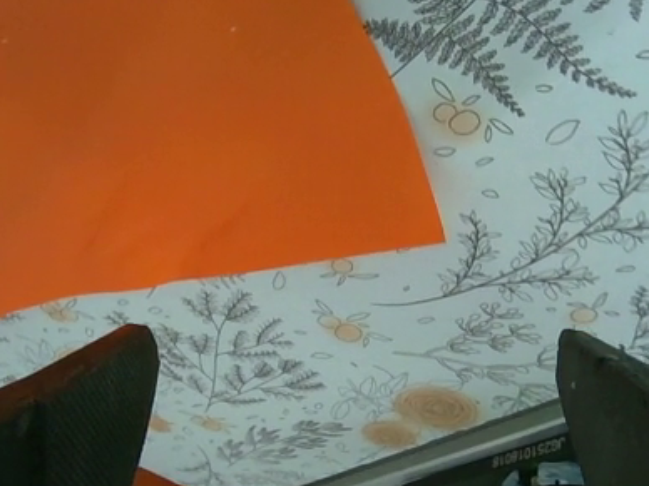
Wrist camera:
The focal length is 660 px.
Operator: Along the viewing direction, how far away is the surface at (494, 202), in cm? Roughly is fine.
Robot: The surface at (494, 202) sits about 20 cm away.
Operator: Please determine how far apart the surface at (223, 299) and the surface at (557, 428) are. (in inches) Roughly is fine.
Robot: I get 6 in.
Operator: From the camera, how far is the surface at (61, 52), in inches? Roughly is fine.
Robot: 8 in from the camera.
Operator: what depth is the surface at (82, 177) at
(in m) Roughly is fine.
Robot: Somewhere near 0.23 m.
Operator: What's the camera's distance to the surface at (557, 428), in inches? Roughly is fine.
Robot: Somewhere near 11 in.
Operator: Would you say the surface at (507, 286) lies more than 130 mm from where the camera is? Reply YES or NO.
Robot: YES
